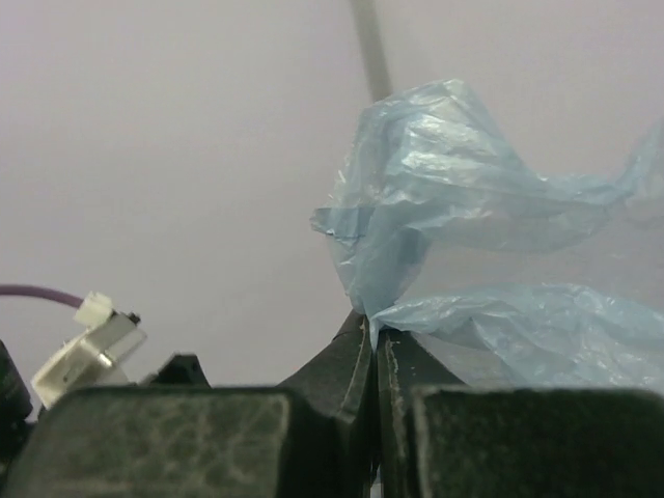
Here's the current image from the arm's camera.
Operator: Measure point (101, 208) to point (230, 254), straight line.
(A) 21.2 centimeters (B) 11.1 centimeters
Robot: (A)
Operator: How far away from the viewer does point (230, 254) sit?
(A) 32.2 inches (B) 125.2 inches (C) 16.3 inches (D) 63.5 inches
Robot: (A)
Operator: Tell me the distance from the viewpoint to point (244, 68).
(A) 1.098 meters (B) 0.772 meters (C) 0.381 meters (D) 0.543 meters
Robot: (B)
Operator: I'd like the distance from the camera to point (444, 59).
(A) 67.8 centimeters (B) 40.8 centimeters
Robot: (A)
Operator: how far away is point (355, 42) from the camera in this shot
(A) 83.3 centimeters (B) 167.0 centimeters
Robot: (A)
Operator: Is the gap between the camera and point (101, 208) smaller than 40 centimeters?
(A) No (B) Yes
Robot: (A)
